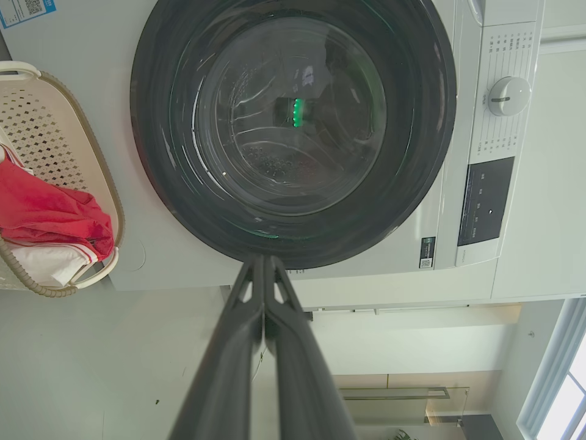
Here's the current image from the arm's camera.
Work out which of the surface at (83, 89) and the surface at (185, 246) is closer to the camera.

The surface at (83, 89)

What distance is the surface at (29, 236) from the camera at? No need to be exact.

363 mm

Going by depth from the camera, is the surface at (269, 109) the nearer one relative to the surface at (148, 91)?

No

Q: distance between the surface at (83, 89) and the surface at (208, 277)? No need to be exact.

377 mm

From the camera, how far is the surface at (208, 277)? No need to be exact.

565 mm

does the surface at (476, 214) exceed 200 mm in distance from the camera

Yes

